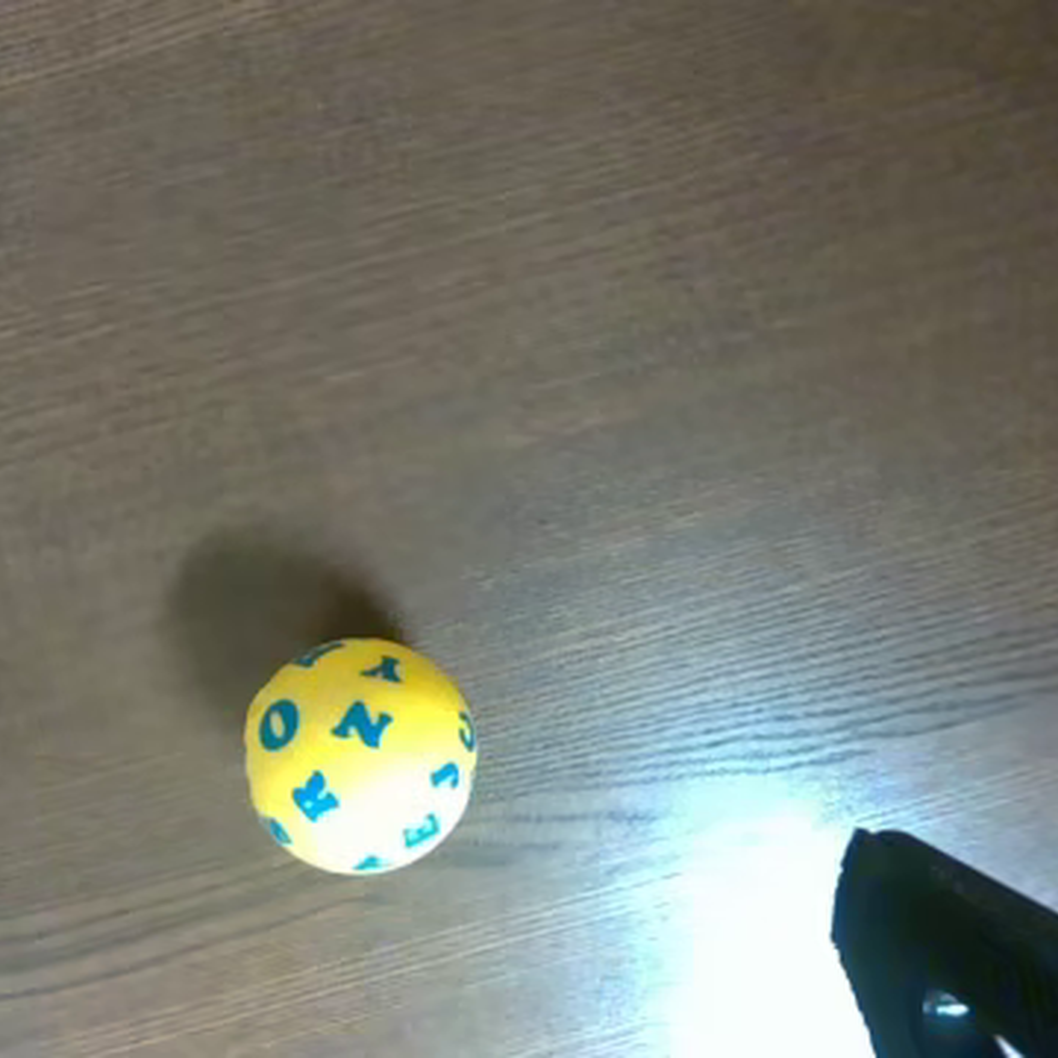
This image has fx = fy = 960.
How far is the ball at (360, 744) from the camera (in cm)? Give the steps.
True span ~ 6.2 cm
Edges: (360, 639), (360, 874)
Span in pixels = 874 - 639 = 235 px
Distance from the camera = focal length * true span / span in pixels = 960 * 6.2 / 235 = 25.3 cm
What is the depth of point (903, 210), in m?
0.301
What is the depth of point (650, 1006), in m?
0.329
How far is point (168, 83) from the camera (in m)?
0.280
